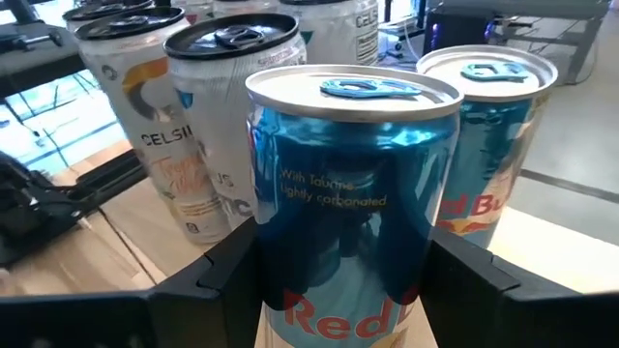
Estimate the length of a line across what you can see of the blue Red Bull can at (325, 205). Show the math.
Real size: about 4.5 cm
Opposite edges: (256, 205), (439, 205)
Size in pixels = 439 - 256 = 183 px
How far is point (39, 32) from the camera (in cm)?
83.3
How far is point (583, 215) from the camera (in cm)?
138.9
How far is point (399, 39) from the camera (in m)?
3.089
